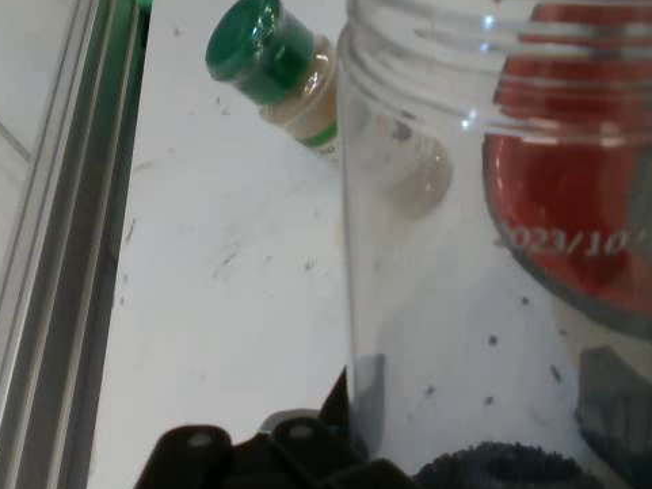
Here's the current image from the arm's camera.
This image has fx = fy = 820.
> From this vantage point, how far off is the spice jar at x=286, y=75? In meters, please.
0.295 m from the camera.
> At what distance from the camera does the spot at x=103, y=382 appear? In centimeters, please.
Roughly 46.6 cm from the viewpoint.
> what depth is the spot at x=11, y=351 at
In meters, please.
I'd estimate 0.604 m.
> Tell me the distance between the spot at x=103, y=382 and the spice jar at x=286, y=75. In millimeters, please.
It comes to 247 mm.
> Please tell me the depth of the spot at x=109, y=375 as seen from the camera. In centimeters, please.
It's 46.6 cm away.
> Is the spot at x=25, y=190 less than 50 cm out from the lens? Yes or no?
no
